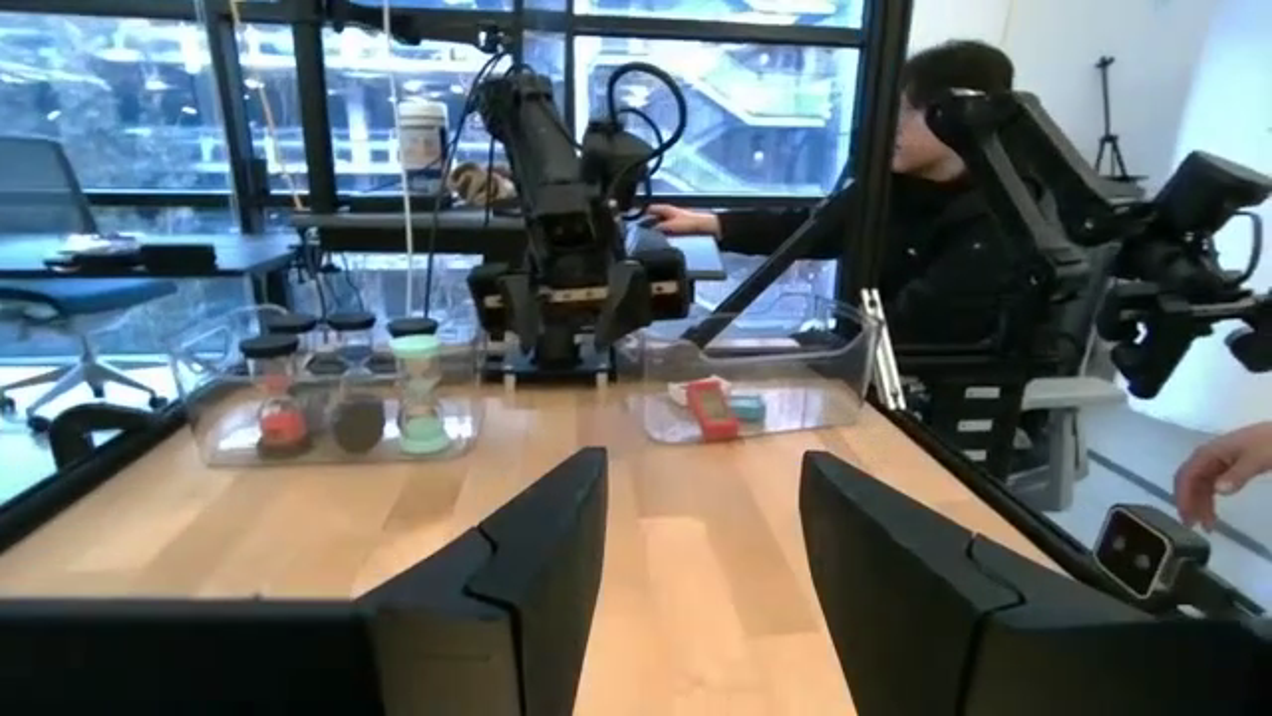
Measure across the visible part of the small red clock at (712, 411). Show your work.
True size ≈ 5.9 cm
Endpoints: (698, 383), (726, 438)
Size in the image = sqrt((726 - 698)^2 + (438 - 383)^2) = 62 px
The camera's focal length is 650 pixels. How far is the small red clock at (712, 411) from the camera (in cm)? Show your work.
Distance from the camera = focal length * true size / size in the image = 650 * 5.9 / 62 = 61.9 cm
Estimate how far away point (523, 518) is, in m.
0.08
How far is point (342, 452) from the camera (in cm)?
56.1
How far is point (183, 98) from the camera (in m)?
3.08
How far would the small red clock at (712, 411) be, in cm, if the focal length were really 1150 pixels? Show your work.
Distance from the camera = focal length * true size / size in the image = 1150 * 5.9 / 62 = 109.4 cm
